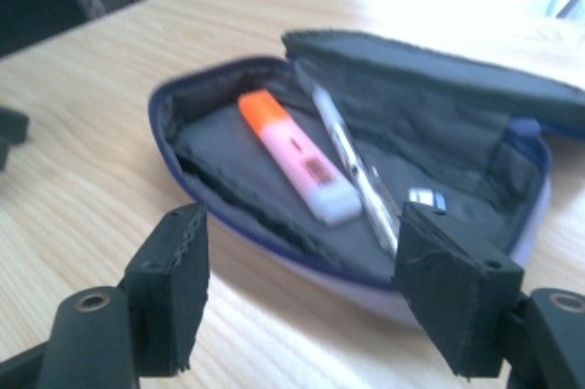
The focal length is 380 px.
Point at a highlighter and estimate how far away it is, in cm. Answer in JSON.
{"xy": [330, 195], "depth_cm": 19.3}
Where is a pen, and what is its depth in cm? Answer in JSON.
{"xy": [381, 207], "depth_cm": 19.2}
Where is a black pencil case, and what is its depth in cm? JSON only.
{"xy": [446, 115], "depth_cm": 21.4}
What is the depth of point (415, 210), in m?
0.093
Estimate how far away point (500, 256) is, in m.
0.072
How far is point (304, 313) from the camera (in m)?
0.172
